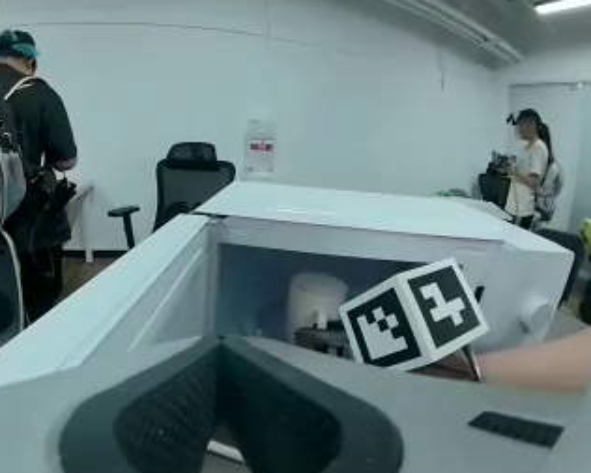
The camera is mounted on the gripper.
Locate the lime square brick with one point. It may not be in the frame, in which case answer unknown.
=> unknown
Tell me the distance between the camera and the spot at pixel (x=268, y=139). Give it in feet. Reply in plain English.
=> Maybe 8.1 feet.
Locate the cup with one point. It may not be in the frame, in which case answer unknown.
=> (x=318, y=301)
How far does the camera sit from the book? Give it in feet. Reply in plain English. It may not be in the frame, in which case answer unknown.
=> unknown
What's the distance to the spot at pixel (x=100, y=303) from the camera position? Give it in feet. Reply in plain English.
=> Roughly 0.4 feet.
